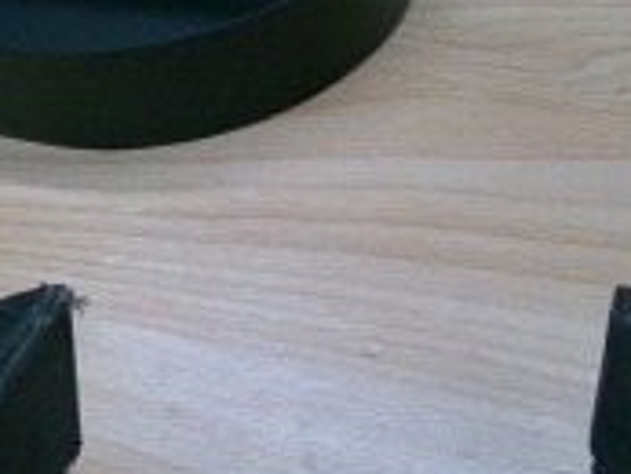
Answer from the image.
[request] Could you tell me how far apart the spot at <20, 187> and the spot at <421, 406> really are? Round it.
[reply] 12 centimetres
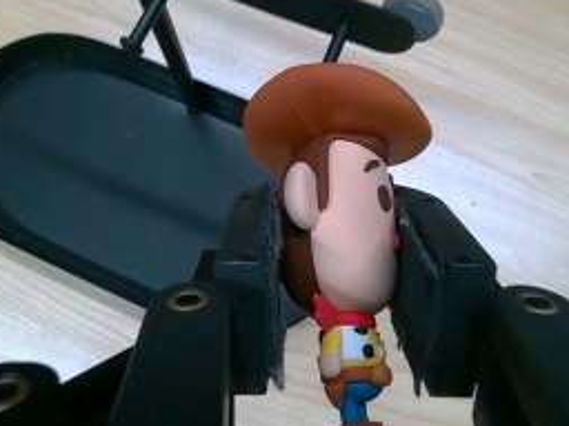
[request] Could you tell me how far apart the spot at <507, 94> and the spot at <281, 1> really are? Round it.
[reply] 25 centimetres
